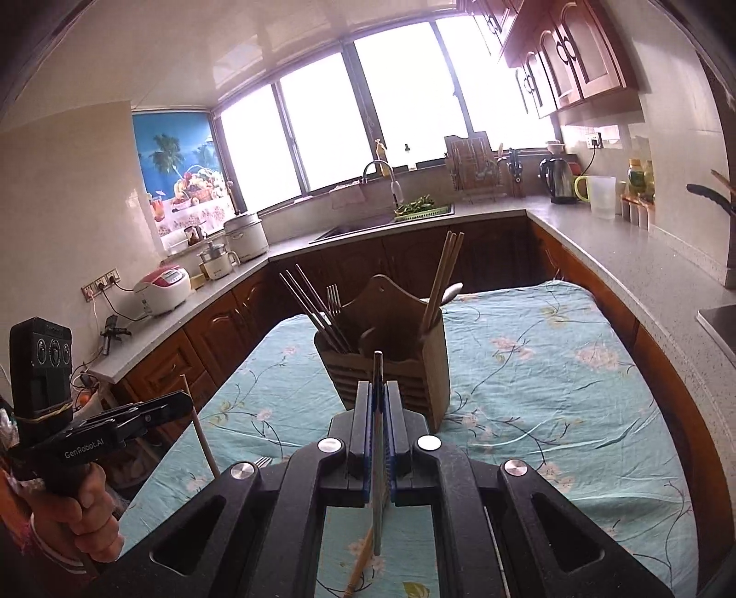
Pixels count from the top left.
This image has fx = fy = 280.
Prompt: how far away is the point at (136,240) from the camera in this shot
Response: 115.1 cm, roughly.

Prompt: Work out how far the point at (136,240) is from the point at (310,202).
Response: approx 116.6 cm

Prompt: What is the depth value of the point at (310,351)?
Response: 55.6 cm, roughly.

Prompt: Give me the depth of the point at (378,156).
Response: It's about 152.7 cm away.

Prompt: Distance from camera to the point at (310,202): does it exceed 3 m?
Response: No.

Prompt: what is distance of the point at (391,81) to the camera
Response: Estimated at 136.8 cm.

